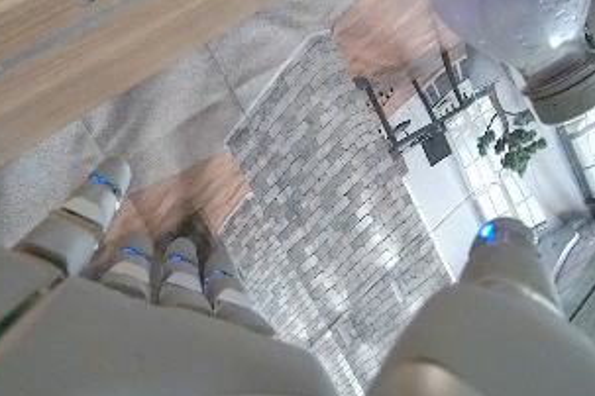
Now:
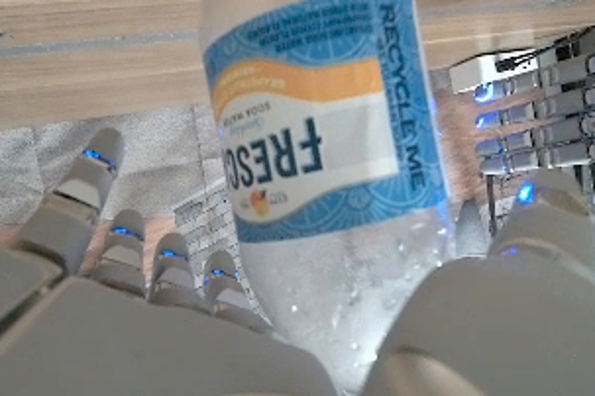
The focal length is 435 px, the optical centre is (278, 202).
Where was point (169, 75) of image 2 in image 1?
[194, 10]
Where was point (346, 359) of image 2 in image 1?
[549, 17]
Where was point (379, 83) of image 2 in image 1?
out of view
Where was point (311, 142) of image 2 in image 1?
out of view
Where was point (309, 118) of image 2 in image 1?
out of view
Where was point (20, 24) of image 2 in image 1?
out of view
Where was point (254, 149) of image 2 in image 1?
out of view
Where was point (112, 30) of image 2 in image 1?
out of view
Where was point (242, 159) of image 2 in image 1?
out of view
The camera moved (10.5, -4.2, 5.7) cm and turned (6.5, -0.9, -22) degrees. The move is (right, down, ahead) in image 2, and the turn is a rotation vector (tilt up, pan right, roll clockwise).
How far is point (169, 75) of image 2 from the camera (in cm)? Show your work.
Same point in image 1: (194, 10)
Lens distortion: small, but non-square pixels can throw off triangulation
Estimated depth ≈ 46.3 cm
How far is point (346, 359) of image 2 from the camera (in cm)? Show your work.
Same point in image 1: (549, 17)
Lens distortion: small, but non-square pixels can throw off triangulation
Estimated depth ≈ 11.8 cm
